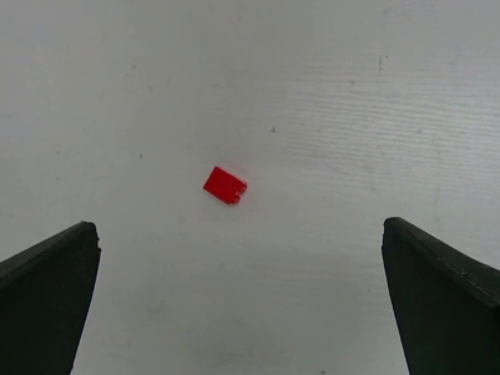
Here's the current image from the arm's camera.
How deep is the small red lego located at column 227, row 188 relative to the fingertips, in the gripper's pointing direction? Round it. Use a full sentence.
Answer:
Along the gripper's pointing direction, the small red lego located at column 227, row 188 lies ahead of the fingertips by 10 cm.
Does the small red lego located at column 227, row 188 lie left or right of the jaws? Use a full sentence.
Answer:
To center on the small red lego located at column 227, row 188, the arm must translate left.
